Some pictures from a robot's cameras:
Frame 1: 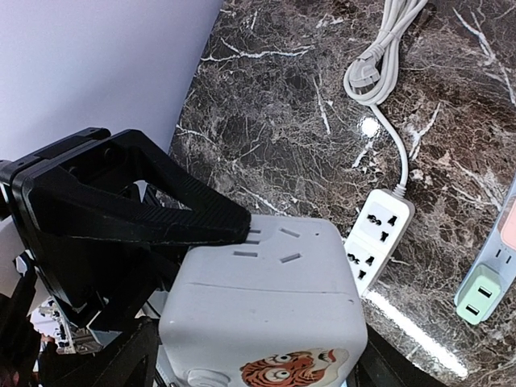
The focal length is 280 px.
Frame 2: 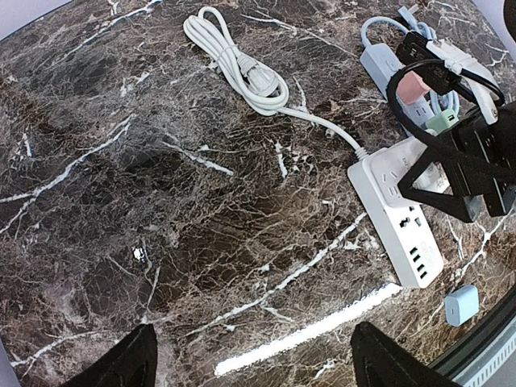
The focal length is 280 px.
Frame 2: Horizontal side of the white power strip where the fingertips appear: left
